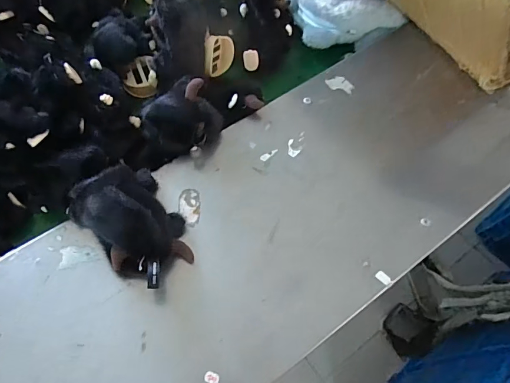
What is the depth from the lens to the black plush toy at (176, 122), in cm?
43.1
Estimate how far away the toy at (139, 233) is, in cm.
37.4
